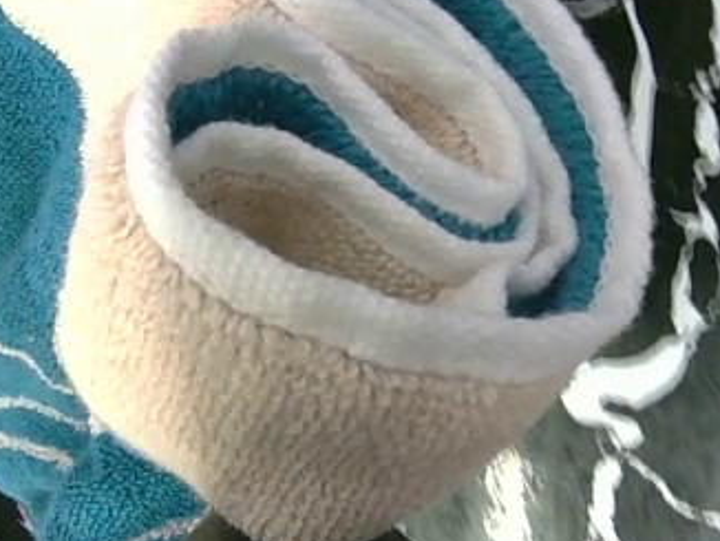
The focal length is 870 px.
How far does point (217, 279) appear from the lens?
82 millimetres

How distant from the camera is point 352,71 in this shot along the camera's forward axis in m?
0.098

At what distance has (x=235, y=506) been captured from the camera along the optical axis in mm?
92

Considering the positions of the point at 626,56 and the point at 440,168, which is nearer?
the point at 440,168

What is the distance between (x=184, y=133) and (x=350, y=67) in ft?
0.065

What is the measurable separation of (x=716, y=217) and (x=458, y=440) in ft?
0.219

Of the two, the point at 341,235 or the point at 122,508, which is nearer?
the point at 341,235

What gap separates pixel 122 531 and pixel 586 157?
0.101m

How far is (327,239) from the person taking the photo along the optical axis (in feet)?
0.315

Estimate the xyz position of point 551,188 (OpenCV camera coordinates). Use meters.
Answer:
(0.022, -0.009, 0.102)

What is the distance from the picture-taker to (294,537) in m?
0.092

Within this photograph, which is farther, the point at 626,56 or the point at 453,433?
the point at 626,56

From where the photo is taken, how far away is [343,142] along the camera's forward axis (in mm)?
97

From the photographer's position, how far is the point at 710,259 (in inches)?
5.39

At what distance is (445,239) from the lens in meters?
0.095

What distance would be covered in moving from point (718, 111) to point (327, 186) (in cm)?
6.4

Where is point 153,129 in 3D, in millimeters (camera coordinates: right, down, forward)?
(-21, -14, 88)

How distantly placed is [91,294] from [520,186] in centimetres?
4.8

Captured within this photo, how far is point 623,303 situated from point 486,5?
0.039 metres

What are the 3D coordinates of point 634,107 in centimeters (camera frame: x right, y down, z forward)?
(4.0, -2.4, 13.2)

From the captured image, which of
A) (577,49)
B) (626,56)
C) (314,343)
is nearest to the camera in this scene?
(314,343)

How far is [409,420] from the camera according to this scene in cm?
8.6

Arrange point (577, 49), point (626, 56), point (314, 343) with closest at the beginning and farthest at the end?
point (314, 343) < point (577, 49) < point (626, 56)
